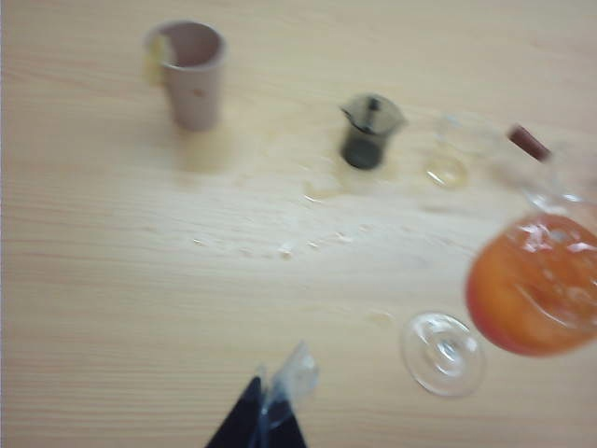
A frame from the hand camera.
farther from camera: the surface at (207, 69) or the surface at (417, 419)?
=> surface at (207, 69)
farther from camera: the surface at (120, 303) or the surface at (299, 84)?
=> surface at (299, 84)
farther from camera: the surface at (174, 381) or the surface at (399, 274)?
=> surface at (399, 274)
